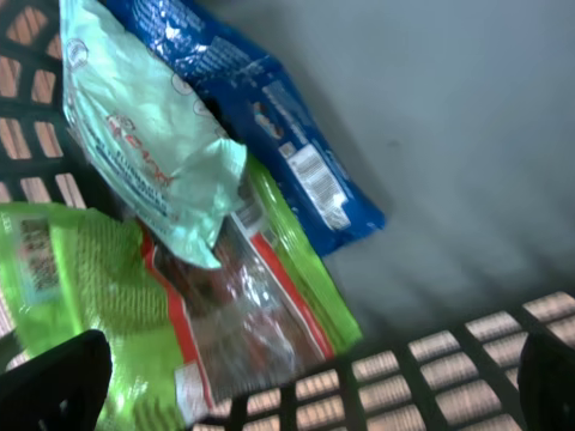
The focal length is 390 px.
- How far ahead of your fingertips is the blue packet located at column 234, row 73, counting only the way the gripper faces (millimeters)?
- 136 millimeters
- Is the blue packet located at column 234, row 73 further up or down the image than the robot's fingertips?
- up
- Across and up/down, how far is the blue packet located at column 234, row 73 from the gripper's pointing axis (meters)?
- 0.037 meters left; 0.051 meters up
